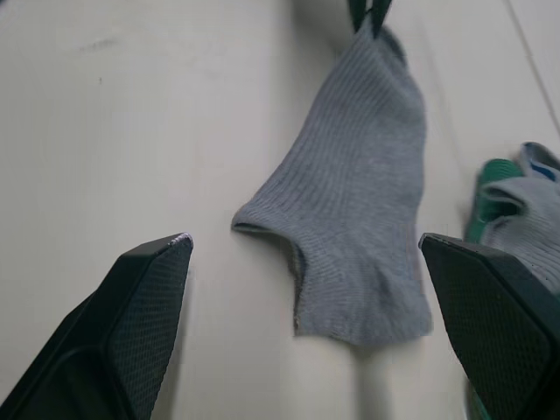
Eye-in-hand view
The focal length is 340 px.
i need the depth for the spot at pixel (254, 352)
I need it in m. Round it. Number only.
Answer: 0.12
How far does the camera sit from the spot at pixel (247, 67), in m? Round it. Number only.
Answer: 0.18
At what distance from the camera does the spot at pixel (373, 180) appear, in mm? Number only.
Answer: 180
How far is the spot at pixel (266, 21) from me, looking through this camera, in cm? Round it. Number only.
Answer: 21
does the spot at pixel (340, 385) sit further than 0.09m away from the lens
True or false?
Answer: true
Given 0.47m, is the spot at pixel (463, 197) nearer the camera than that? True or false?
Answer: true
